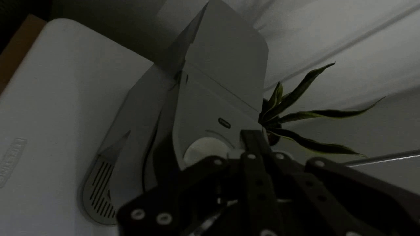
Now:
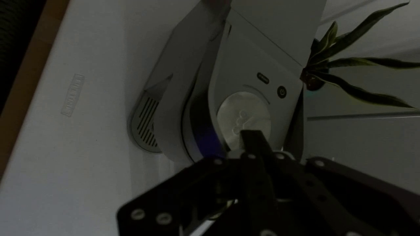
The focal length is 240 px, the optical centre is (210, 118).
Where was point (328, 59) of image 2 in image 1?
[279, 115]
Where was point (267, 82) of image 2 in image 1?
[229, 126]
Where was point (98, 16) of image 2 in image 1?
[51, 80]
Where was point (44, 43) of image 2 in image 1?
out of view
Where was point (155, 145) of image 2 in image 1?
[108, 216]
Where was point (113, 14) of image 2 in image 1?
[68, 78]
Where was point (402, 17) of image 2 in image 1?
[331, 82]
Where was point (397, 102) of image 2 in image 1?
[345, 149]
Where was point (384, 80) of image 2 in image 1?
[329, 135]
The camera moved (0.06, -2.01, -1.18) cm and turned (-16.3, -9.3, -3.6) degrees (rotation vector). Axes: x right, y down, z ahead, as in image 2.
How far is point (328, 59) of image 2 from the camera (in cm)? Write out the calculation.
Same point in image 1: (279, 115)
Lens distortion: small
Corrected for the turn = (279, 115) rotated by (16.3, 9.3, 3.6) degrees = (330, 48)
Disparity in y = 48 − 59 = -11 px
Pixels from centre = 48 − 118 = -70 px
Depth = (focal length × move down − pixels from centre × move ahead) / disparity = (240 × (-2.01) − (-70) × (-1.18)) / (-11) = (-482.4 − 82.6) / (-11) = -565 / (-11) = 51.4 cm
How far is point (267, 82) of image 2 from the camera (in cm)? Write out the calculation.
Same point in image 1: (229, 126)
Lens distortion: small
Corrected for the turn = (229, 126) rotated by (16.3, 9.3, 3.6) degrees = (272, 58)
Disparity in y = 58 − 82 = -24 px
Pixels from centre = 58 − 118 = -60 px
Depth = (focal length × move down − pixels from centre × move ahead) / disparity = (240 × (-2.01) − (-60) × (-1.18)) / (-24) = (-482.4 − 70.8) / (-24) = -553.2 / (-24) = 23.1 cm
